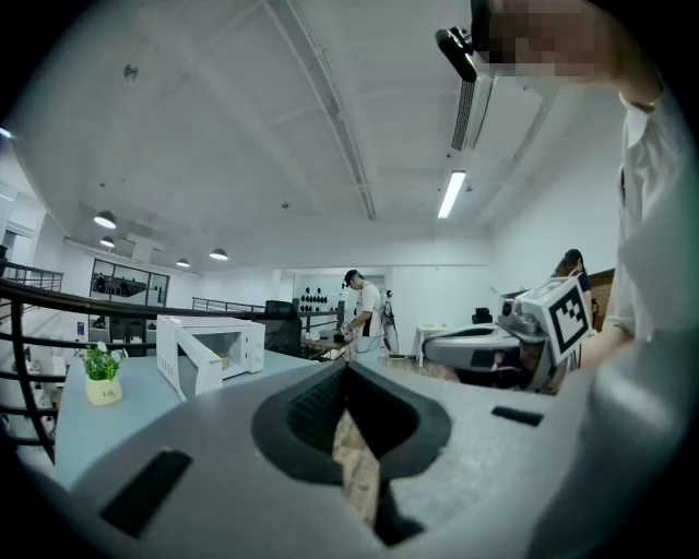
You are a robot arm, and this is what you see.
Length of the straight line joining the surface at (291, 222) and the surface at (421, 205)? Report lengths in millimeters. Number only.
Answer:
3704
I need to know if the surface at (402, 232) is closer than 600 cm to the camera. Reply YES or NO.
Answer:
YES.
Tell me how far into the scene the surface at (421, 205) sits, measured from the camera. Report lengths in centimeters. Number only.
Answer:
352.1
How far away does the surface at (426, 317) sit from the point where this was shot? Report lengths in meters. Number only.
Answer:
3.590
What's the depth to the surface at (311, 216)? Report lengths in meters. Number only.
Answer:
4.516
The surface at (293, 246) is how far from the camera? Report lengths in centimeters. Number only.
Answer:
466.4
